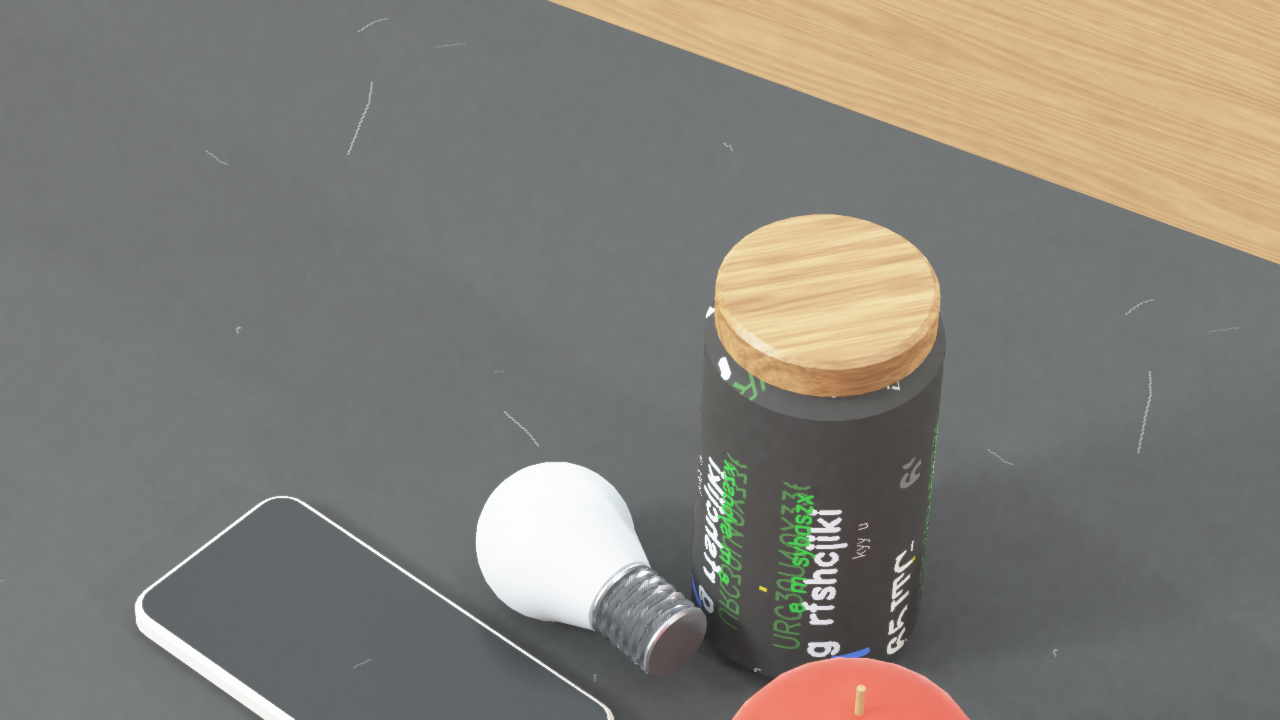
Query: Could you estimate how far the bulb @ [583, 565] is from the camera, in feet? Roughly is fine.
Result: 5
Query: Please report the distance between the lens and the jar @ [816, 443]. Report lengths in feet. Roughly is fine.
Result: 5
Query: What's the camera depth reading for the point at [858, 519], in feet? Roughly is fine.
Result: 5
